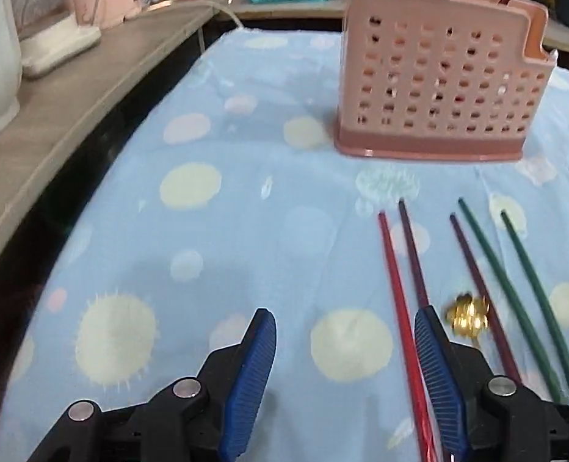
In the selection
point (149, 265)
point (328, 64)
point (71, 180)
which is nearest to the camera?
point (149, 265)

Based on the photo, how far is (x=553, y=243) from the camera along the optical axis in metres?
0.235

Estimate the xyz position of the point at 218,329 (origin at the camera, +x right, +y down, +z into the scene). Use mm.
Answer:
(-41, 59, 219)

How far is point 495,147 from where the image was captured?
300 mm

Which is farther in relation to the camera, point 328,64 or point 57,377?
point 328,64

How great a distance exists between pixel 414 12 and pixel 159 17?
0.510m

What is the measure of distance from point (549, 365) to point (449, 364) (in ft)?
0.515

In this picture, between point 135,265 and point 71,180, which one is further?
point 71,180

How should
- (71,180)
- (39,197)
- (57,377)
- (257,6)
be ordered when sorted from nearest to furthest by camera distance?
(57,377) < (39,197) < (71,180) < (257,6)

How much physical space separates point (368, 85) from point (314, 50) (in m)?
0.254

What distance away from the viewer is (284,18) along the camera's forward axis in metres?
0.617

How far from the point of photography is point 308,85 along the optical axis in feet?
1.321

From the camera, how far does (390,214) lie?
268mm

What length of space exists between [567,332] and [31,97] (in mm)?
608

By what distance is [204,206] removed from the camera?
286 mm

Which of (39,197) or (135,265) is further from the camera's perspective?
(39,197)

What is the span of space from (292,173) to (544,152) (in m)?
0.255

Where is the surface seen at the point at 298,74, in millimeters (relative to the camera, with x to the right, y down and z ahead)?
(12, -187, 423)

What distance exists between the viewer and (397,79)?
0.260 meters

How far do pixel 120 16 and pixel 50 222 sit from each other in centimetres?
46.8

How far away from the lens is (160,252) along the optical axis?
259mm

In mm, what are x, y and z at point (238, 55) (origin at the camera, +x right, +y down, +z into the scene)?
(-70, -239, 475)

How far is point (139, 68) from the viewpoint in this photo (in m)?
0.399
